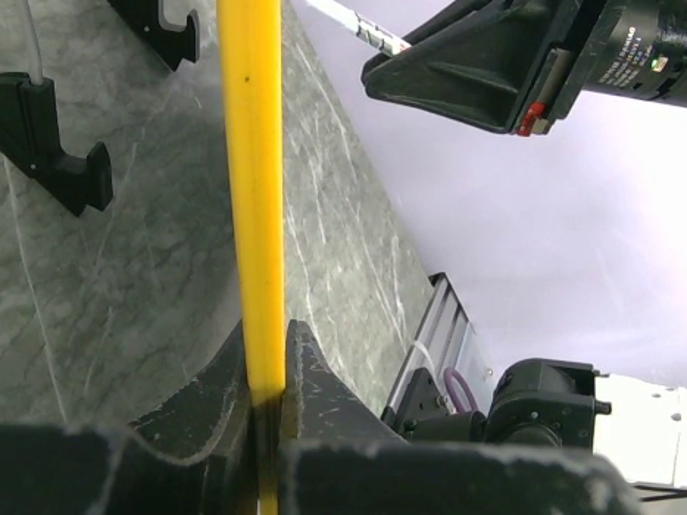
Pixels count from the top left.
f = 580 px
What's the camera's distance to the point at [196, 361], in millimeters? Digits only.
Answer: 308
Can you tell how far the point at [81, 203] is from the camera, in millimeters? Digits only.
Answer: 264
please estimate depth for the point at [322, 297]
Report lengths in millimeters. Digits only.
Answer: 451
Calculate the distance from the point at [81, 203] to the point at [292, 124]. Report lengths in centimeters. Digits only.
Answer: 27.2
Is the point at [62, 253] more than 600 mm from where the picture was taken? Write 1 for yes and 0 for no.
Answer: 0
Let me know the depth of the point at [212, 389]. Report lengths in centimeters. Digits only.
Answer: 9.3
